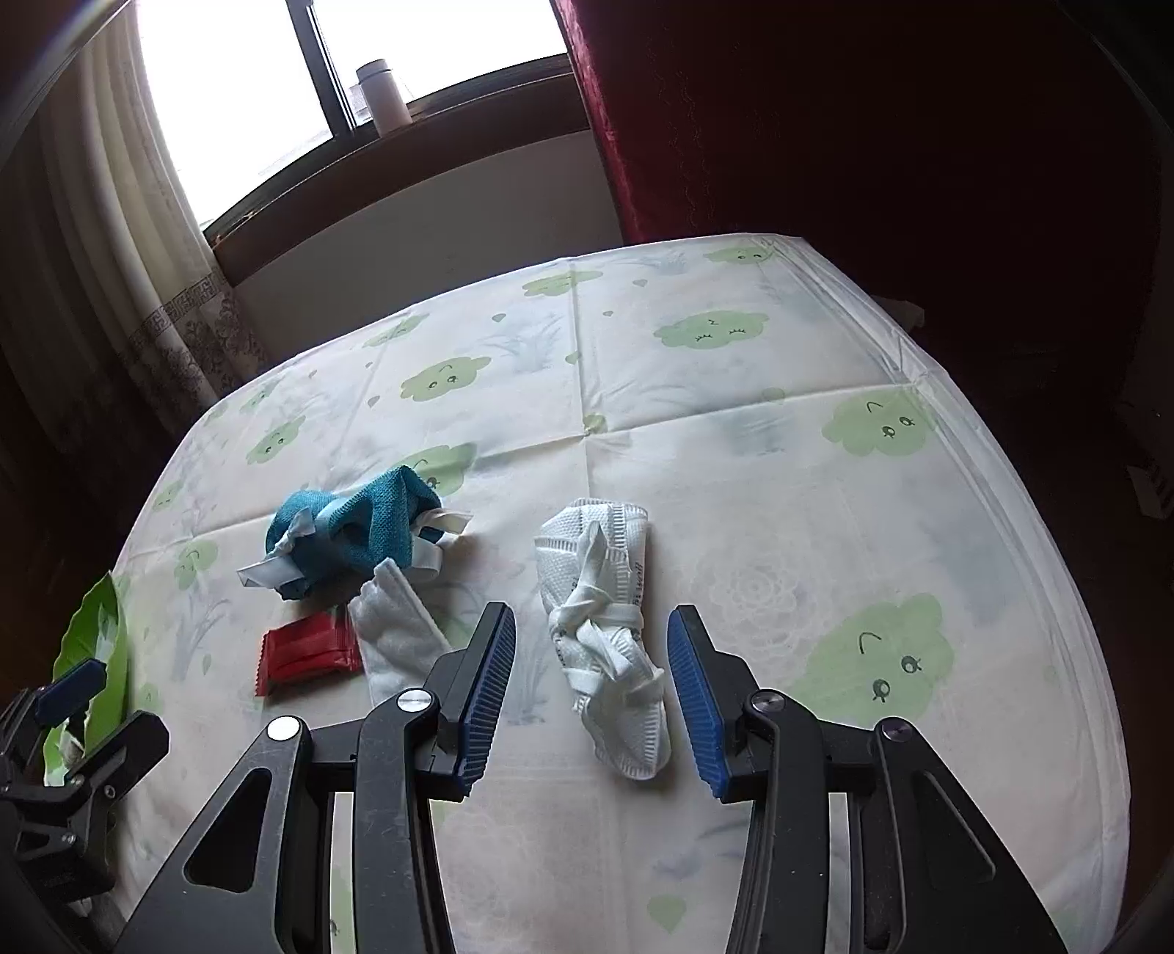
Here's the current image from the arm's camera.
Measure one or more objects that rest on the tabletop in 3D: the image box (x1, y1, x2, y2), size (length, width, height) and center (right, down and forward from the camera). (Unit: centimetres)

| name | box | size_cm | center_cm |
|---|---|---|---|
| white folded face mask | [535, 498, 670, 780] | [9.2, 3.7, 3.1] | [0.5, 4.9, 13.6] |

